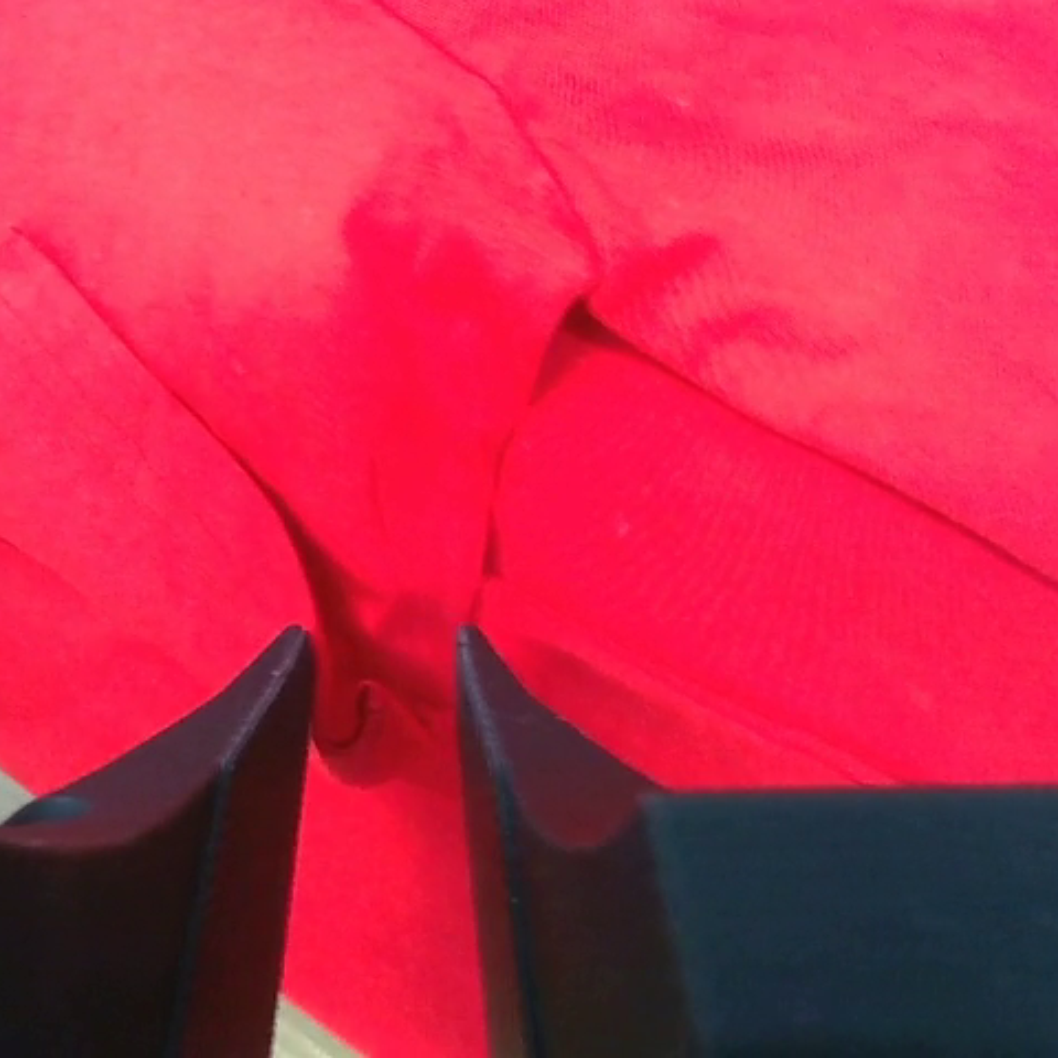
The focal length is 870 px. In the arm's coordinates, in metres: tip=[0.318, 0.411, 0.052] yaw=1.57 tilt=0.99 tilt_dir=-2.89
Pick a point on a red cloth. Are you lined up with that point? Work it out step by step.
Red cloth: at (655, 342)
Spot straight below the gripper: (425, 640)
Gap right in the picture ≈ 0.046 m
Gap up in the picture ≈ 0.054 m
Picture right, in the arm's axes = (cos(yaw), sin(yaw)) = (cos(1.57), sin(1.57)) = (0.001, 1.000)
Picture up, in the arm's axes = (-sin(yaw), cos(yaw)) = (-1.000, 0.001)
Move = gap right × picture right + gap up × picture up = 0.046 × (0.001, 1.000) + 0.054 × (-1.000, 0.001) = (-0.054, 0.046) m
Target = tip + move = (0.318, 0.411) + (-0.054, 0.046) = (0.264, 0.457) m
Distance to move = √((-0.054)² + 0.046²) = 0.071 m
Lined up (within 0.02 m)? 0.071 ≥ 0.02, so no
